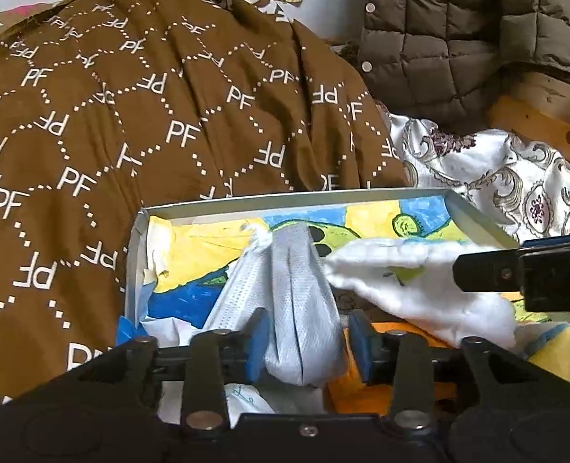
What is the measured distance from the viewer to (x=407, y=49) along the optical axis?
23.28 inches

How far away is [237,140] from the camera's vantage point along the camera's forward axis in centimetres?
37.7

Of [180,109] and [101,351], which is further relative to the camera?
[180,109]

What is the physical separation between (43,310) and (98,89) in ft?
0.799

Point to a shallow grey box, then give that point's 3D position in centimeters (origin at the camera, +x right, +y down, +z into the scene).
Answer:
[295,196], at (1.1, -3.6, 36.3)

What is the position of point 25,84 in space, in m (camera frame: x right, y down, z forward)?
(-0.283, -0.157, 0.282)

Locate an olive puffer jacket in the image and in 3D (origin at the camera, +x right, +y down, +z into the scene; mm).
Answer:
[461,15], at (334, -423, 533)

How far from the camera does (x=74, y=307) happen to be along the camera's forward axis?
206 mm

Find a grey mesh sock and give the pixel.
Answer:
(300, 309)

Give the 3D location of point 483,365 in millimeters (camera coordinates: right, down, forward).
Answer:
(48, 33, 72)

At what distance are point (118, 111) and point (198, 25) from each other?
0.198m

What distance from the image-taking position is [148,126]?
33.6 cm

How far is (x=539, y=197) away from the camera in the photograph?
40.5cm

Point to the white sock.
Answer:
(414,280)

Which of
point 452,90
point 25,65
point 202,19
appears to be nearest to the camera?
point 25,65

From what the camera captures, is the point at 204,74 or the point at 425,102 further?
the point at 425,102

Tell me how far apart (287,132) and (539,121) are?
44.9 cm

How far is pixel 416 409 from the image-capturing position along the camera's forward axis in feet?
0.198

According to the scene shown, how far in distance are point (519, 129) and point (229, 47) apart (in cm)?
49.7

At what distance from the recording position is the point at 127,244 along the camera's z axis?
0.292 meters

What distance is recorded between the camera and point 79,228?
258 mm
